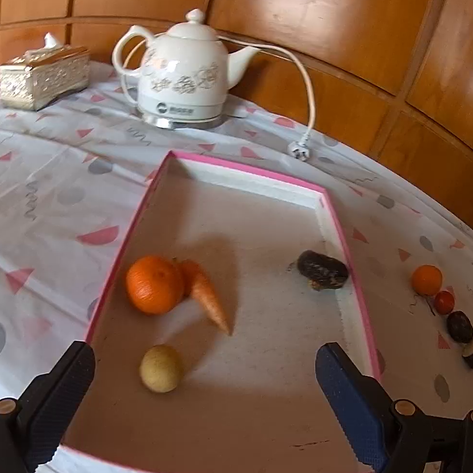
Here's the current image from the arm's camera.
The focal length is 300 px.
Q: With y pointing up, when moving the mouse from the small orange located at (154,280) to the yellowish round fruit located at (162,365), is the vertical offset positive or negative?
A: negative
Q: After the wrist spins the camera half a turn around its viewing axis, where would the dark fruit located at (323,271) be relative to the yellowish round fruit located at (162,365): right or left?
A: left
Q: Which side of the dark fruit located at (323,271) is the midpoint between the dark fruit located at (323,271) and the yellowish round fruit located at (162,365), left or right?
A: left
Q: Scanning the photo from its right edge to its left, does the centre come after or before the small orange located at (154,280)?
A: before
